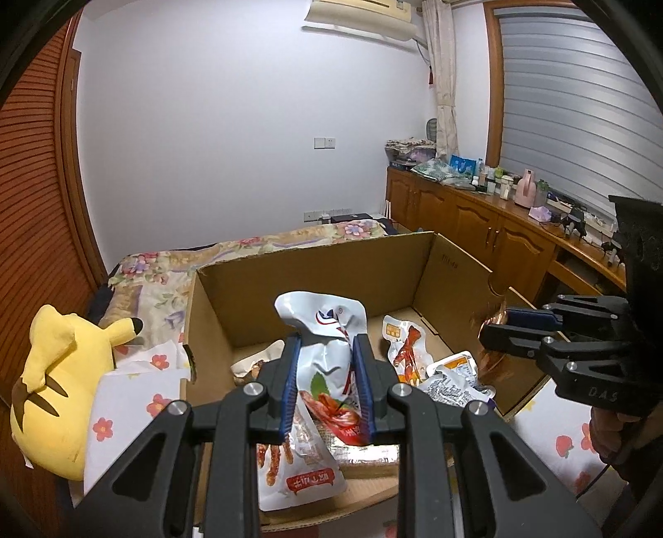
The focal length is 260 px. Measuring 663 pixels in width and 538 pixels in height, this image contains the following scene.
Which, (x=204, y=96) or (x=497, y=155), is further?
(x=497, y=155)

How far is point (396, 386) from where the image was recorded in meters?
0.08

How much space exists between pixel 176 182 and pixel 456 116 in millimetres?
2206

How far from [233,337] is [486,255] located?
1.45 metres

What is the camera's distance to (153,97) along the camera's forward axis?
3.593ft

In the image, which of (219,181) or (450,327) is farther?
(219,181)

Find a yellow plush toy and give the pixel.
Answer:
[54,381]

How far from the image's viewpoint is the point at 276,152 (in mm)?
1675

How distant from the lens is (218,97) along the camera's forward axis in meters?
1.31

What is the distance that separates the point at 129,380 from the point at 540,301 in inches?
64.61

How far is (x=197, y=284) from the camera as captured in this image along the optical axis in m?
0.23

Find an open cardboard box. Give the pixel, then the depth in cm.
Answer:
(315, 269), 28.7 cm

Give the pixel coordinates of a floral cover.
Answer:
(257, 248)

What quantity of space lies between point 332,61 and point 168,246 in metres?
1.91

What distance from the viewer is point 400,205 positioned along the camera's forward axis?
2.02 m

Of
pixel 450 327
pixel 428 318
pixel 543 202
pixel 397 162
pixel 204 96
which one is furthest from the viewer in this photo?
pixel 397 162

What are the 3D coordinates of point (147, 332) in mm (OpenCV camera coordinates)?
(-559, 179, 622)

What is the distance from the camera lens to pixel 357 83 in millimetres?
1563

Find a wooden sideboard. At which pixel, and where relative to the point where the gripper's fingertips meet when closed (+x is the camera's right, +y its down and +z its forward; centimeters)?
(497,232), offset (93.0, -26.9, 104.4)

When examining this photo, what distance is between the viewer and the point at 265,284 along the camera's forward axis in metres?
0.27

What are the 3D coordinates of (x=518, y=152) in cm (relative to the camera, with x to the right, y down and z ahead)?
(130.4, -84.3, 125.0)
